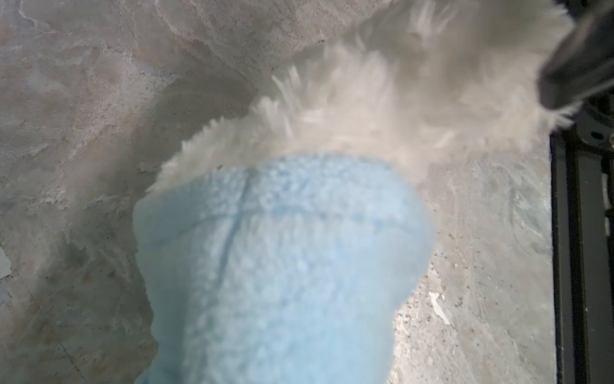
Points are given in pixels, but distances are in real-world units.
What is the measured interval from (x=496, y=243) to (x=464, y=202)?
36mm

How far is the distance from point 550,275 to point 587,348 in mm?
48

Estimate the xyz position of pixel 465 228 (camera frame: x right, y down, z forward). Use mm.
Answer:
(122, 26, 277)

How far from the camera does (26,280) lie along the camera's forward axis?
0.666 ft

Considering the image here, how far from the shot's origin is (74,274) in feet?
0.689

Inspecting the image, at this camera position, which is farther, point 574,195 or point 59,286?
point 574,195

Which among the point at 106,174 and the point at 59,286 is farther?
the point at 106,174

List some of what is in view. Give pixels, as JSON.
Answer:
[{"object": "blue garment", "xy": [278, 274]}]

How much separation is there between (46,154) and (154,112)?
0.090 m

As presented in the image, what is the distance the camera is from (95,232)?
0.722 feet

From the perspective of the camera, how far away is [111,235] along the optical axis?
22.2 cm

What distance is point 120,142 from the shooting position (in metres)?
0.241

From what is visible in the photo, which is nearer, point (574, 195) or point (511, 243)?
point (511, 243)

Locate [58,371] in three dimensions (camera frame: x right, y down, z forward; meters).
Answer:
(-0.163, 0.111, 0.194)

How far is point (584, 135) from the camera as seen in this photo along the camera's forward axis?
0.309 m

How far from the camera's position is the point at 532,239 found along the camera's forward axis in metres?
0.285

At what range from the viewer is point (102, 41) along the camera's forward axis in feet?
0.858

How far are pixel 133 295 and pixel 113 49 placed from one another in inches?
7.93
